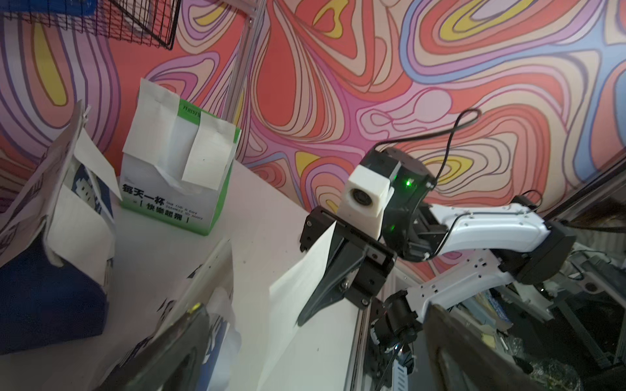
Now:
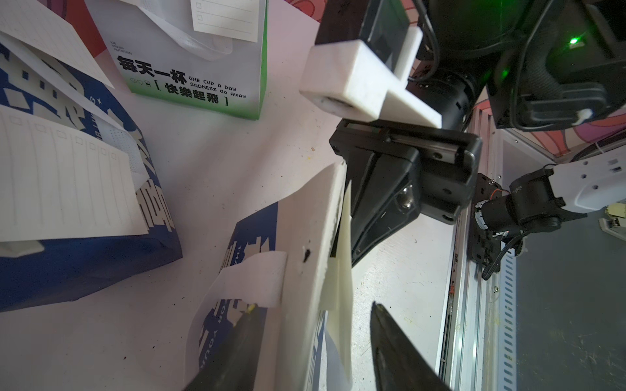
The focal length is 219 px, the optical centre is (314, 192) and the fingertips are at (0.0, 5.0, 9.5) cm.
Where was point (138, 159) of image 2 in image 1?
[113, 242]
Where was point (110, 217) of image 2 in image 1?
[93, 265]
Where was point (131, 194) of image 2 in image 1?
[106, 258]
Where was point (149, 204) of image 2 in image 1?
[105, 275]
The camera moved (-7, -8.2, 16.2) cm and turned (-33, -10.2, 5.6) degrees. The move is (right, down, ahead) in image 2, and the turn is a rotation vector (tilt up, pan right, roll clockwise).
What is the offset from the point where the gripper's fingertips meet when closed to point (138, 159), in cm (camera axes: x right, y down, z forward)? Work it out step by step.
Match in image 1: (113, 242)
Lens distortion: small
Corrected for the turn = (113, 242) rotated by (33, 10.2, -5.6) degrees = (172, 130)
Shift in x = 172 - 138 = 34 px
Pixels from centre = 172 - 314 = -142 px
Depth = (focal length * move right - pixels from centre * move ahead) / shift = (219 * (-7) - (-142) * 16.2) / 34 = (-1533 - (-2300.4)) / 34 = 767.4 / 34 = 22.6 cm
Right of the camera ≈ -18.2 cm
Down from the camera ≈ -3.2 cm
Offset = (right, down, depth) - fingertips = (-18.2, -3.2, 22.6) - (0.0, 5.0, 9.5) = (-18.2, -8.2, 13.1) cm
Between the fingers? no
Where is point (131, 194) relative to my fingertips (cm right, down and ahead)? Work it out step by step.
Match in image 1: (106, 258)
Lens distortion: small, but non-square pixels can throw off triangulation
Depth ≈ 18.4 cm
Right of the camera = (x - centre x) * depth / focal length = (131 - 314) * 18.4 / 219 = -15.4 cm
Down from the camera = (y - centre y) * depth / focal length = (194 - 192) * 18.4 / 219 = 0.2 cm
Offset = (right, down, depth) - fingertips = (-15.4, 0.2, 18.4) - (0.0, 5.0, 9.5) = (-15.4, -4.8, 8.9) cm
Between the fingers? no
